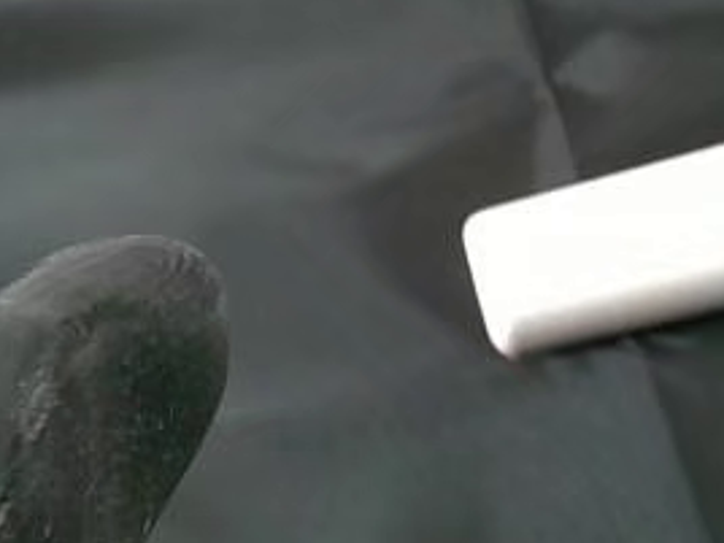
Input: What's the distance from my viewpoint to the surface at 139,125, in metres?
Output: 0.297 m
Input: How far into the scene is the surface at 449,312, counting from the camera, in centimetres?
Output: 19.5 cm
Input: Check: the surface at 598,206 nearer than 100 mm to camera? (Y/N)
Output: N
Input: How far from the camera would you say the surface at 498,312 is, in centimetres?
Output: 18.3 cm
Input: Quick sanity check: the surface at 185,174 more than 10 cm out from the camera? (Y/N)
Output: Y
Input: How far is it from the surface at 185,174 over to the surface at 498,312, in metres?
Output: 0.109 m
